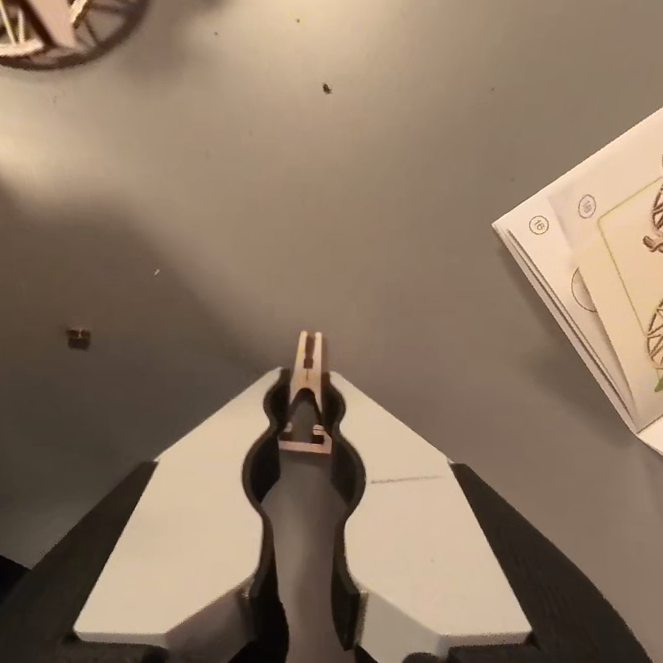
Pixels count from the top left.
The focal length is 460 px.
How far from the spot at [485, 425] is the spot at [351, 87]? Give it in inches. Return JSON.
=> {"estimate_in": 5.0}
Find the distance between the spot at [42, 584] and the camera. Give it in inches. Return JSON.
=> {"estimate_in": 2.5}
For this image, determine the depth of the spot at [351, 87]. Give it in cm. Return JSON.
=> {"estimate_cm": 17.9}
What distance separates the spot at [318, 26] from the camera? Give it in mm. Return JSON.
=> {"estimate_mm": 182}
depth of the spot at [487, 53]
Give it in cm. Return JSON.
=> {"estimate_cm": 18.7}
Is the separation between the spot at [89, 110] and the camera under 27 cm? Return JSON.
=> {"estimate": true}
